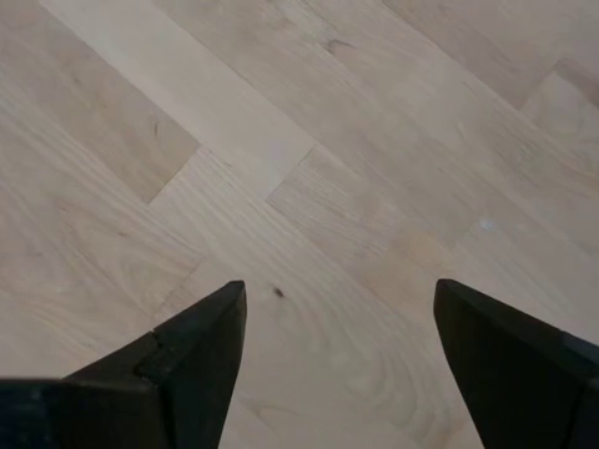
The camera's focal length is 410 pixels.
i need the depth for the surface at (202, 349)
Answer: 0.073 metres
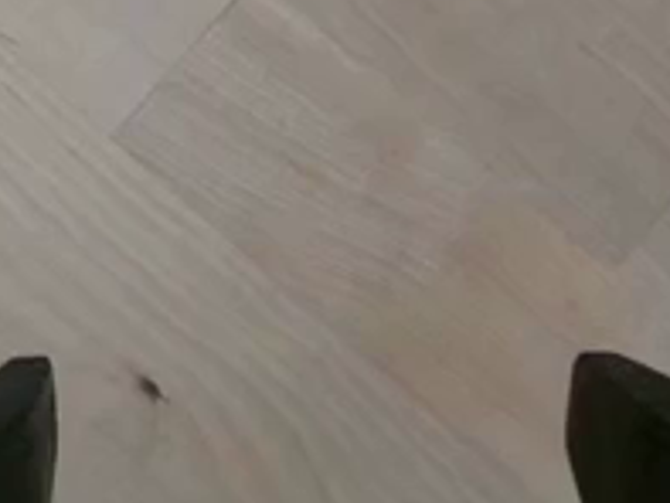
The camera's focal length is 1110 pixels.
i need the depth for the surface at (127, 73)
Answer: 0.235 metres
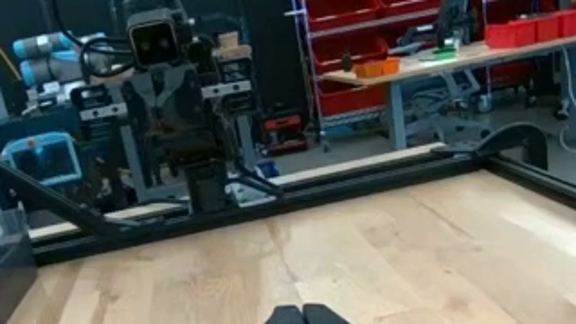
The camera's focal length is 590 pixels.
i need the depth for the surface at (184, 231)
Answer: 0.737 metres
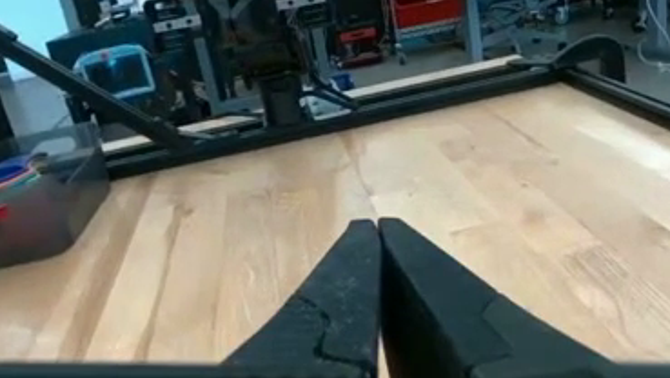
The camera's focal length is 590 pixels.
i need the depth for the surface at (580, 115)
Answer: 0.657 metres
